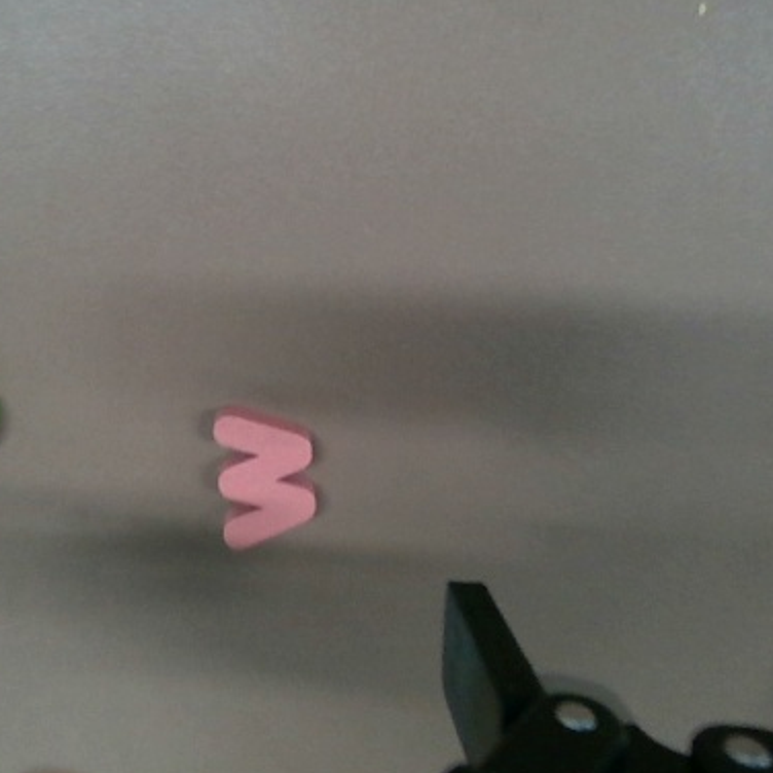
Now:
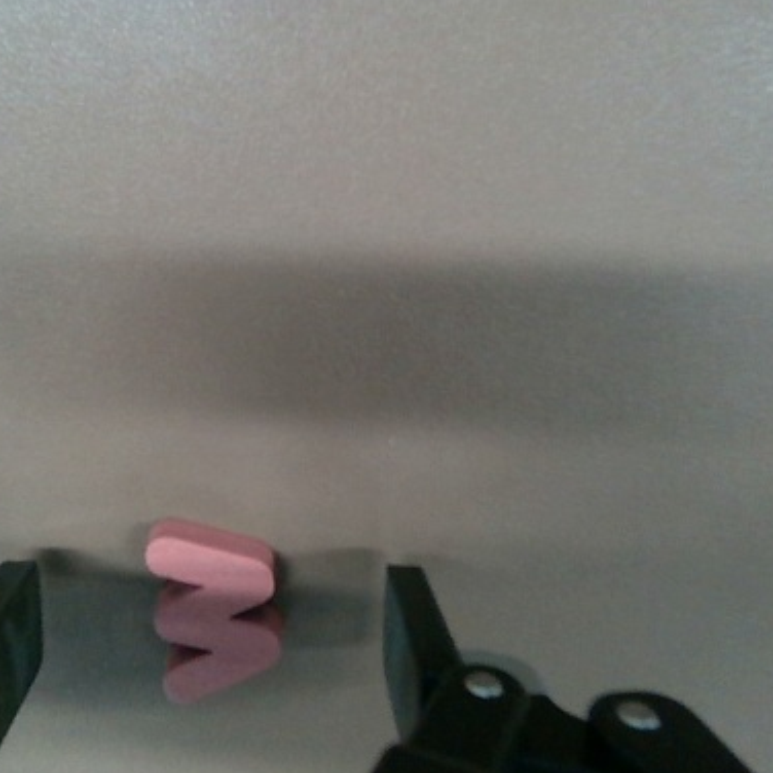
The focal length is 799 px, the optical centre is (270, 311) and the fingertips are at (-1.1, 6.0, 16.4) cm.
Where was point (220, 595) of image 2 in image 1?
[270, 463]
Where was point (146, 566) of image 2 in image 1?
[213, 439]
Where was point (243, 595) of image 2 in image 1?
[287, 463]
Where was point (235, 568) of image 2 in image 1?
[282, 442]
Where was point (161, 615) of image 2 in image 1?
[224, 477]
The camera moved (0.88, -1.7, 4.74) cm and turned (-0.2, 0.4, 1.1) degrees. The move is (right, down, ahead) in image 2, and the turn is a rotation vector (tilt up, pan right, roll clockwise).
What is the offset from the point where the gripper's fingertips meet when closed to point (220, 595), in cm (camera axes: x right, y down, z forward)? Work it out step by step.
Same point in image 1: (270, 463)
Lens distortion: small
With the camera's turn undone = (270, 463) rotated by (0.2, -0.4, -1.1) degrees = (267, 460)
Disparity in y = 460 - 595 = -135 px
Pixels from centre = 460 - 311 = 149 px
Depth = (focal length * move down - pixels from centre * move ahead) / disparity = (799 * (-1.7) - 149 * 4.74) / (-135) = (-1358.3 - 706.26) / (-135) = -2064.56 / (-135) = 15.3 cm
Right of the camera = (x - centre x) * depth / focal length = (220 - 270) * 15.3 / 799 = -1.0 cm
Down from the camera = (y - centre y) * depth / focal length = (595 - 311) * 15.3 / 799 = 5.4 cm
From the fingertips = (right, down, depth) - fingertips = (-1.0, 5.4, 15.3) - (-1.1, 6.0, 16.4) = (0.1, -0.6, -1.1) cm
Is that point where the fingertips would close? yes
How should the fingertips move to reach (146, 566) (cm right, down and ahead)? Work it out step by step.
Same point in image 1: (213, 439)
Lens distortion: small
With the camera's turn undone = (213, 439) rotated by (0.2, -0.4, -1.1) degrees = (210, 437)
Disparity in y = 437 - 566 = -129 px
Pixels from centre = 437 - 311 = 126 px
Depth = (focal length * move down - pixels from centre * move ahead) / disparity = (799 * (-1.7) - 126 * 4.74) / (-129) = (-1358.3 - 597.24) / (-129) = -1955.54 / (-129) = 15.2 cm
Right of the camera = (x - centre x) * depth / focal length = (146 - 270) * 15.2 / 799 = -2.4 cm
Down from the camera = (y - centre y) * depth / focal length = (566 - 311) * 15.2 / 799 = 4.9 cm
From the fingertips = (right, down, depth) - fingertips = (-2.4, 4.9, 15.2) - (-1.1, 6.0, 16.4) = (-1.3, -1.1, -1.2) cm
Is that point where the fingertips would close? maybe
